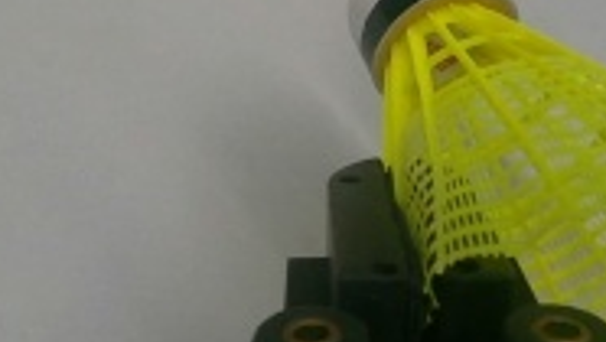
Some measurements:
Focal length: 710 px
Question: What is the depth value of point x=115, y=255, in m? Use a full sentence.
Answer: Point x=115, y=255 lies at roughly 0.136 metres from the camera.

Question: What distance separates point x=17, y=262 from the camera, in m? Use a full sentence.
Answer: The distance from the camera to point x=17, y=262 is 0.133 metres.

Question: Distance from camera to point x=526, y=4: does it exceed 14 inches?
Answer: no

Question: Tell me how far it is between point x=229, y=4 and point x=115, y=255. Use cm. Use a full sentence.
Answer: The 3D distance between point x=229, y=4 and point x=115, y=255 comes to 7.1 centimetres.

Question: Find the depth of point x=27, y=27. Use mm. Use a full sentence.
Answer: The camera sees point x=27, y=27 at a depth of 162 millimetres.

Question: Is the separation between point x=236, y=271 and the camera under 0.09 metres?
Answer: no

